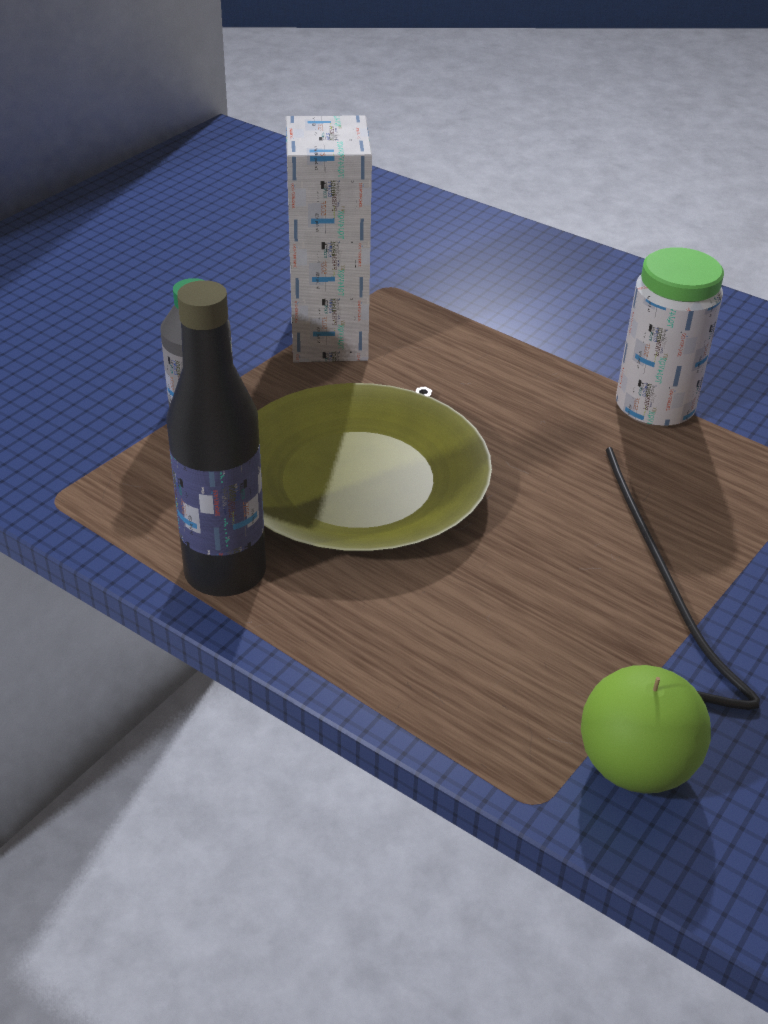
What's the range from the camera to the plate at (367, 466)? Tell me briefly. Roughly 39.0 inches from the viewpoint.
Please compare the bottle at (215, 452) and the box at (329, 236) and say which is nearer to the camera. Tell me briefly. The closer one is the bottle.
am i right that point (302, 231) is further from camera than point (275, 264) nope
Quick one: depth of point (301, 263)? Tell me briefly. Close to 40.9 inches.
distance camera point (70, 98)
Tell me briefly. The depth is 51.2 inches.
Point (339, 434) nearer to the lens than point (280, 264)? yep
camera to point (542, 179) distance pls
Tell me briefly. About 132.4 inches.
